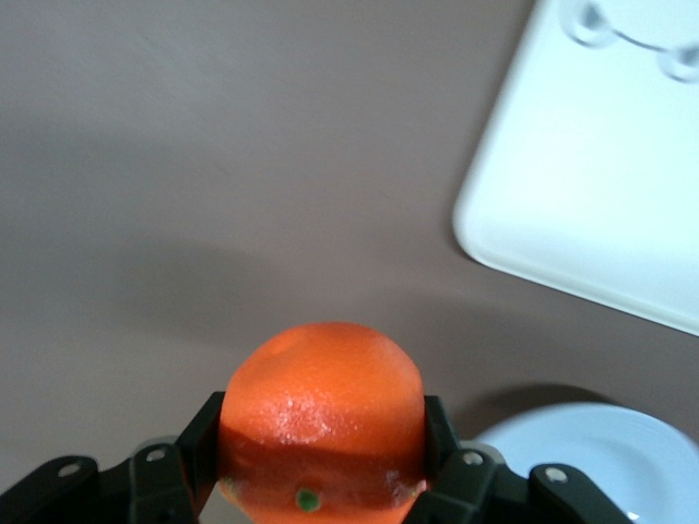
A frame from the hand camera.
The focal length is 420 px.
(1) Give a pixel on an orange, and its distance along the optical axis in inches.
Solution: (322, 377), 5.1 inches
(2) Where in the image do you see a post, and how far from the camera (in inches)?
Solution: Not in view.
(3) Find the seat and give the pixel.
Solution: Not in the image.
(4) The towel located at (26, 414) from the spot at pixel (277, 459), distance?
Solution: Towel not found.
